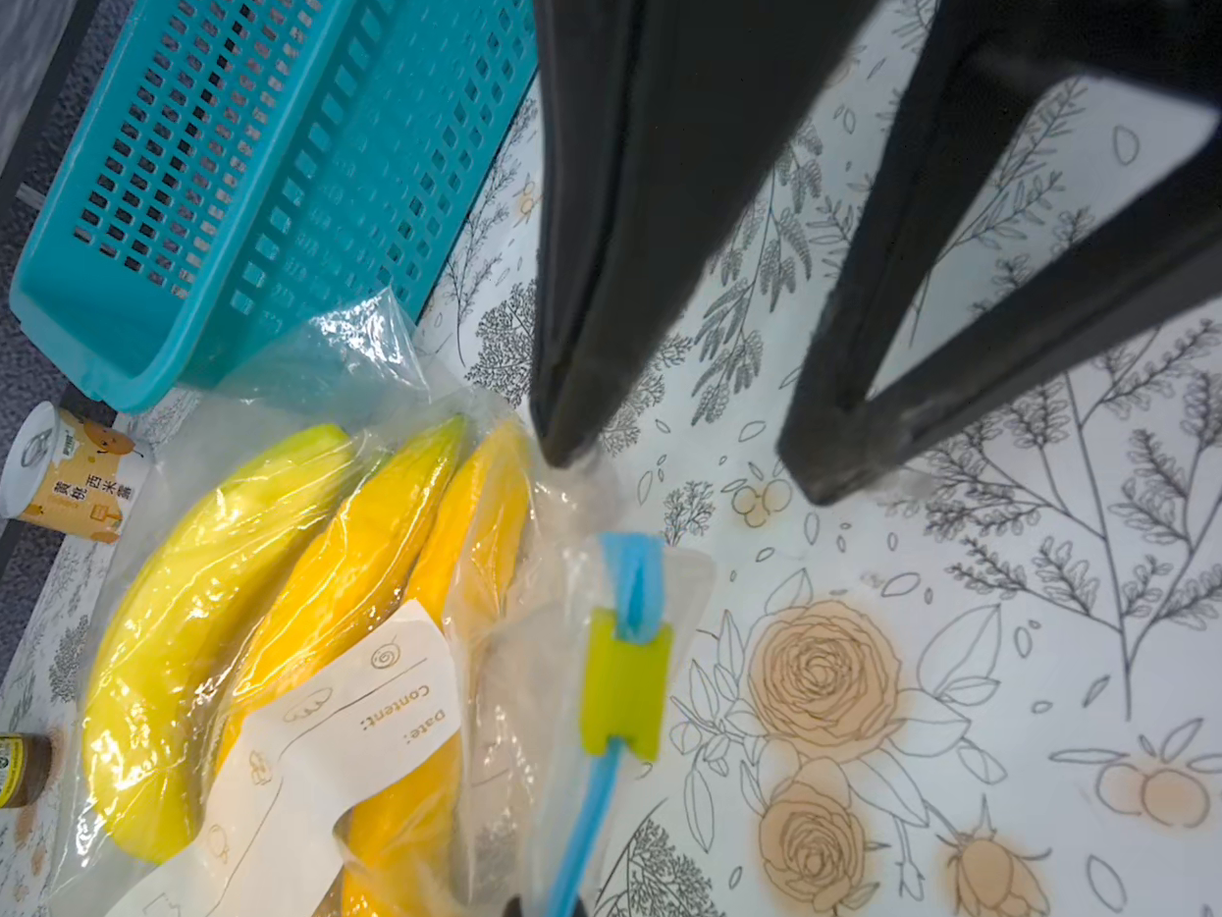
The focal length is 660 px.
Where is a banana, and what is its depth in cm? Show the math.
Pixel: (225, 552)
Edges: (107, 832), (274, 446)
Apparent size = sqrt((274 - 107)**2 + (832 - 446)**2) = 421 px
Real size ~ 12.9 cm
Depth = focal length * real size / apparent size = 660 * 12.9 / 421 = 20.2 cm
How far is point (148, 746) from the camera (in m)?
0.216
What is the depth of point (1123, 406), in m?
0.157
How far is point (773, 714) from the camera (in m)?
0.185
